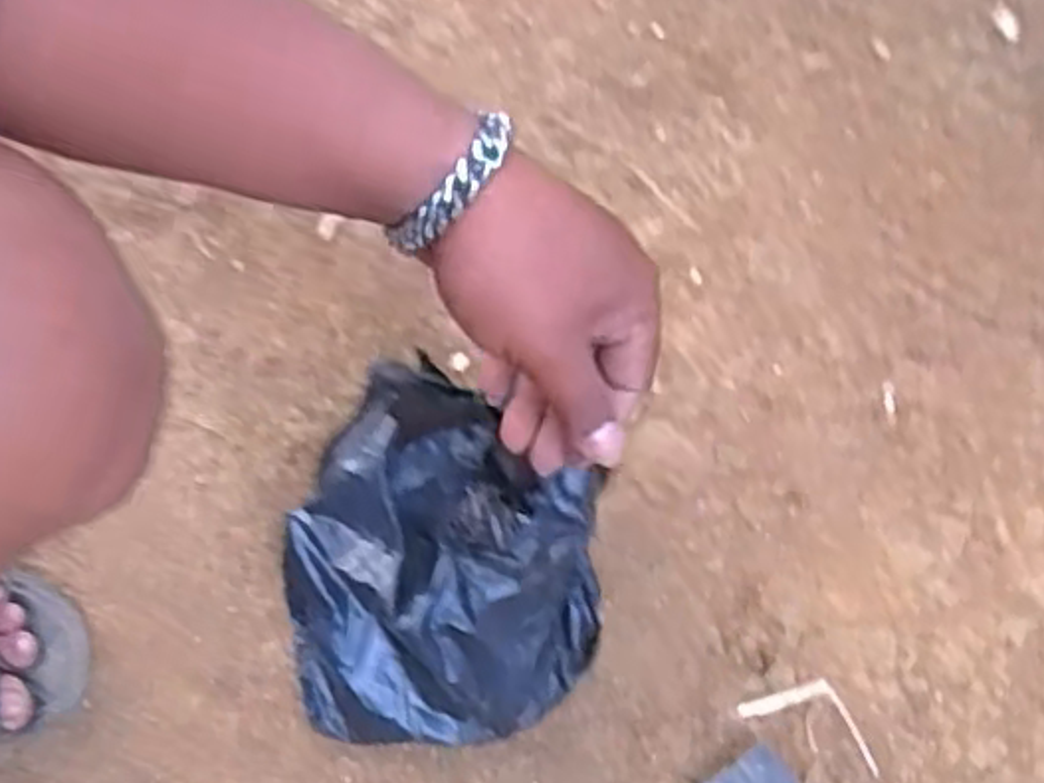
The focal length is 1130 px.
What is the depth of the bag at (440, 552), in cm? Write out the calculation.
Edge pixels: (426, 356), (426, 747)
True size ≈ 21.3 cm
Size in the image = 747 - 356 = 391 px
Depth = focal length × true size / size in the image = 1130 × 21.3 / 391 = 61.6 cm
